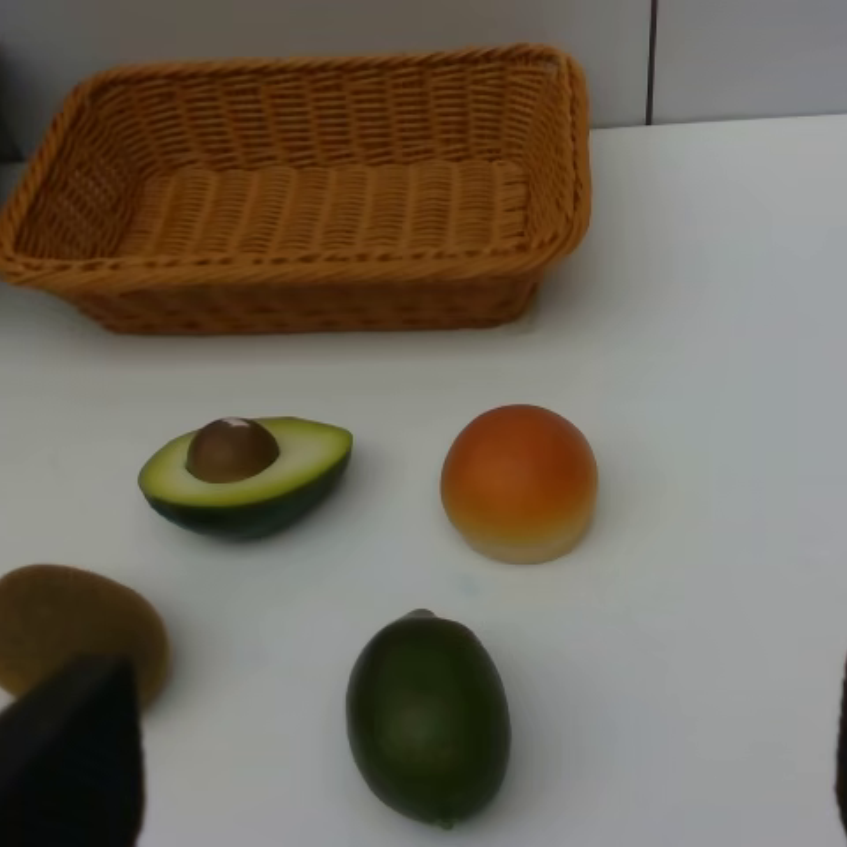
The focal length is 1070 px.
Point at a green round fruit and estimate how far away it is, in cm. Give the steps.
Position in the image: (426, 708)
Edges: (348, 719), (509, 719)
Size in pixels = 509 - 348 = 161 px
Real size ≈ 5.4 cm
Depth = focal length · real size / size in pixels = 1070 · 5.4 / 161 = 35.9 cm
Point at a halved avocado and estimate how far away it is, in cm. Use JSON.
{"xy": [249, 473], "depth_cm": 44.9}
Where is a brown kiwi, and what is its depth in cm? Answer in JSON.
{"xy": [62, 625], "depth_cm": 39.7}
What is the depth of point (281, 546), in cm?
47.2
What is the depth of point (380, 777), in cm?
35.1
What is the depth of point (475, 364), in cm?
54.4
